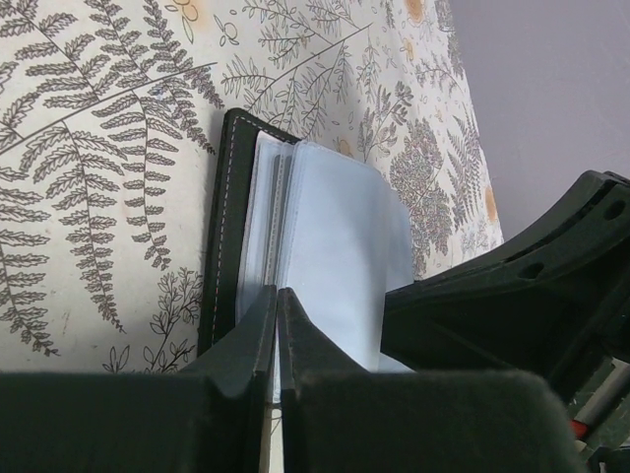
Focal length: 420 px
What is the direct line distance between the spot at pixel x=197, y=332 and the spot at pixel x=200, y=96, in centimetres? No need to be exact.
8
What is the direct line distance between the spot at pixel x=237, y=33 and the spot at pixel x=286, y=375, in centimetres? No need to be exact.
14
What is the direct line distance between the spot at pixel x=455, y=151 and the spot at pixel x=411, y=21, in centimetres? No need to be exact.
12
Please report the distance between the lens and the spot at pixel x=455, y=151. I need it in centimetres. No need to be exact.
39
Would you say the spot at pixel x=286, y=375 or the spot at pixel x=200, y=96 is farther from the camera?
spot at pixel x=200, y=96
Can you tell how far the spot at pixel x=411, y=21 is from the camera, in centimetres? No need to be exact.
33
